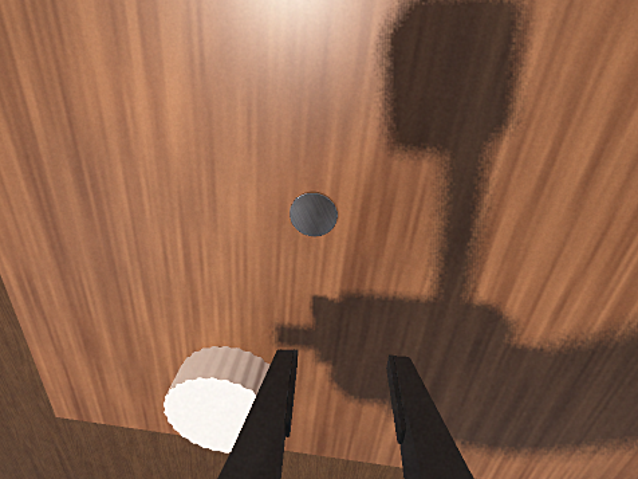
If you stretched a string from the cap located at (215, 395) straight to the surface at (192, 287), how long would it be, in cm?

5.5 cm.

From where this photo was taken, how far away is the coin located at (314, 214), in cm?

16.0 cm.

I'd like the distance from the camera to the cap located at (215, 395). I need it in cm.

19.2 cm.

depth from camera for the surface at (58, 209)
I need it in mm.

173 mm.

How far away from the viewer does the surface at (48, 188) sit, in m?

0.168 m.

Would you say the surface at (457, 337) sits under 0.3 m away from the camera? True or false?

True.

